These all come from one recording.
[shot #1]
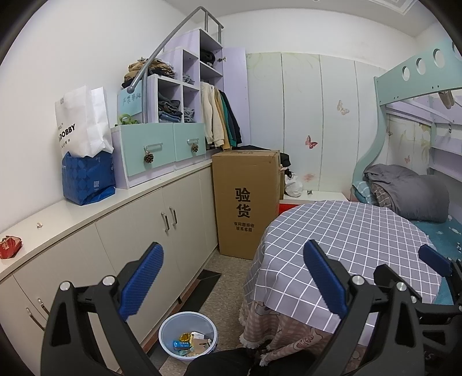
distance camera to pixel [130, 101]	85cm
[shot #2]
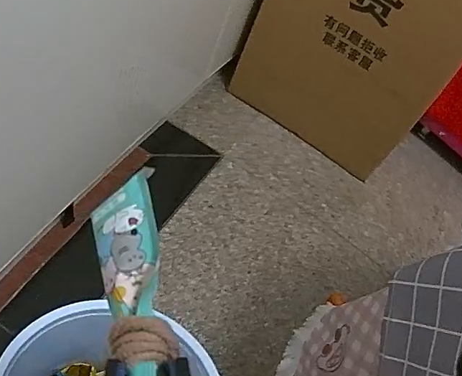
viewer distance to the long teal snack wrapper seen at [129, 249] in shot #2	15cm
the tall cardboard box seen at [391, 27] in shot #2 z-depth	87cm
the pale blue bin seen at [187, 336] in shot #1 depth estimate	66cm
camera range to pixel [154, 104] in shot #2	83cm
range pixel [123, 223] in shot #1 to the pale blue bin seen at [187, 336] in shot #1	64cm
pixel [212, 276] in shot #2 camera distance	81cm
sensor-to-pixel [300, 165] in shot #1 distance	171cm
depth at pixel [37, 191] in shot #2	58cm
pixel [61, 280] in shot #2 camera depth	71cm
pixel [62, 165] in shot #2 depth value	61cm
